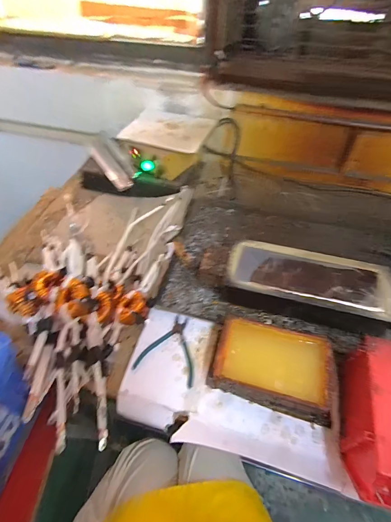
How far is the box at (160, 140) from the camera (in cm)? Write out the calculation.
Edges: (125, 126), (197, 162)
Physical span ≈ 25.7 cm
Apparent span = √((197 − 125)² + (162 − 126)²) = 80 px
Focal length ≈ 300 px
Depth = focal length × physical span / apparent span = 300 × 25.7 / 80 = 96.4 cm
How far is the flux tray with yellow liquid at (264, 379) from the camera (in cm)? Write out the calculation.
Edges: (211, 355), (338, 387)
Physical span ≈ 24.8 cm
Apparent span = √((338 − 211)² + (387 − 355)²) = 131 px
Depth = focal length × physical span / apparent span = 300 × 24.8 / 131 = 56.8 cm
